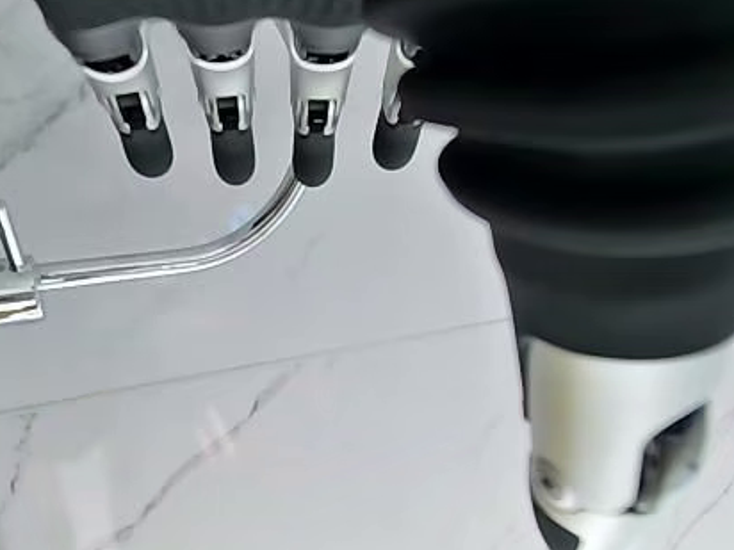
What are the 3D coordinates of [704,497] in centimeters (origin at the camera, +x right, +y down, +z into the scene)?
(52.7, 35.2, 90.5)

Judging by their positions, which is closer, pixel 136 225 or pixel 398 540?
pixel 136 225

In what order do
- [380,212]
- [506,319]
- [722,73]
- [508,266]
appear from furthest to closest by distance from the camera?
[506,319], [380,212], [508,266], [722,73]

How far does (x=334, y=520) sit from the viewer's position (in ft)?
2.013

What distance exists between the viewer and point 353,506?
2.036 feet

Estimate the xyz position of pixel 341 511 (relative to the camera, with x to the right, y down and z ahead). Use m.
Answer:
(-0.031, 0.270, 0.615)

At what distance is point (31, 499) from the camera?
1.523ft

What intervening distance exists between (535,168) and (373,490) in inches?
24.46

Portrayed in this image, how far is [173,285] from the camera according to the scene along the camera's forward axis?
486 millimetres

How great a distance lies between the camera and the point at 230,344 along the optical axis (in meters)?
0.519

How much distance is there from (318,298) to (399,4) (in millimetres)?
493

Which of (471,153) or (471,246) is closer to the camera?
(471,153)

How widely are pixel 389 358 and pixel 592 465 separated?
0.510 meters

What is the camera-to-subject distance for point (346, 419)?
593mm

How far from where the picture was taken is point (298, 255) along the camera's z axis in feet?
1.744

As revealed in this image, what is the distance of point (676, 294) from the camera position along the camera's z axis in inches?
2.70

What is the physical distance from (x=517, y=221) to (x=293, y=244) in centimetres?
46.9

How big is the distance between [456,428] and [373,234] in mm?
264

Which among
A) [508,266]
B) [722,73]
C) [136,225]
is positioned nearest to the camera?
[722,73]

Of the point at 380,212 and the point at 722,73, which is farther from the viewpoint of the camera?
the point at 380,212

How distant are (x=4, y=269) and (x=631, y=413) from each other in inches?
13.44

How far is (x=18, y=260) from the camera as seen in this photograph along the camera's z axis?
31.3cm

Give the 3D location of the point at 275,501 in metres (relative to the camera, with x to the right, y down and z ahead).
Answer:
(-0.100, 0.244, 0.575)
